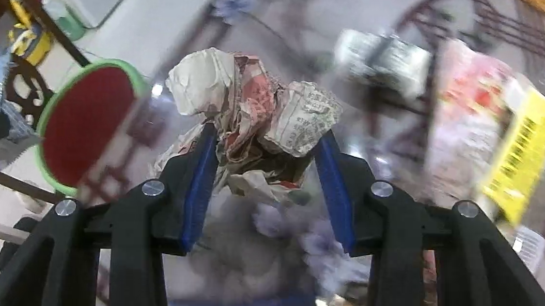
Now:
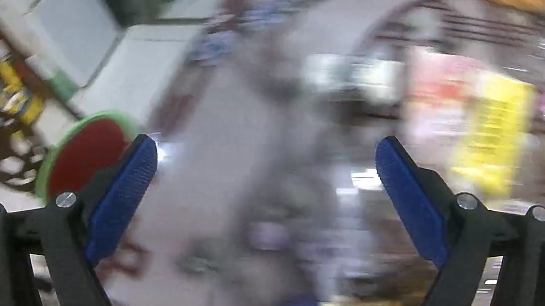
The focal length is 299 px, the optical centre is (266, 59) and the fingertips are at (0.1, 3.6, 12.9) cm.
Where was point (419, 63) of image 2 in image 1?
[455, 59]
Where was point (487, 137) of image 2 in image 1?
[510, 156]
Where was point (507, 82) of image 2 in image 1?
[535, 97]
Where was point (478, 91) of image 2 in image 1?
[508, 102]
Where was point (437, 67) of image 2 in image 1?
[472, 67]
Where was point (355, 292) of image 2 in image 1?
[347, 293]
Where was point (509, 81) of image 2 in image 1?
[537, 96]
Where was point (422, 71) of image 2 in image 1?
[456, 68]
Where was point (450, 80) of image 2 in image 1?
[483, 83]
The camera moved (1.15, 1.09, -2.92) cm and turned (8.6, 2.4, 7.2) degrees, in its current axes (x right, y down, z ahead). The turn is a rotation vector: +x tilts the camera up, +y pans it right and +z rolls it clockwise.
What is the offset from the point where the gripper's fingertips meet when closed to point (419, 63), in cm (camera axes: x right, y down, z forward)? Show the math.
Match in image 1: (455, 59)
Lens distortion: too large to triangulate
Depth by eye ≈ 29.8 cm
Right of the camera ≈ 16.9 cm
Down from the camera ≈ 0.4 cm
Offset = (right, down, depth) − fingertips = (16.9, 0.4, 29.8) − (0.1, 3.6, 12.9) = (16.8, -3.2, 16.9) cm
Between the fingers? no
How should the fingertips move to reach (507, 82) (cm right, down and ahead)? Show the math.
Match in image 1: (535, 97)
Lens distortion: too large to triangulate
Depth by eye ≈ 19.8 cm
Right of the camera ≈ 21.1 cm
Down from the camera ≈ 2.0 cm
Offset = (right, down, depth) − fingertips = (21.1, 2.0, 19.8) − (0.1, 3.6, 12.9) = (21.0, -1.6, 6.9) cm
Between the fingers? no
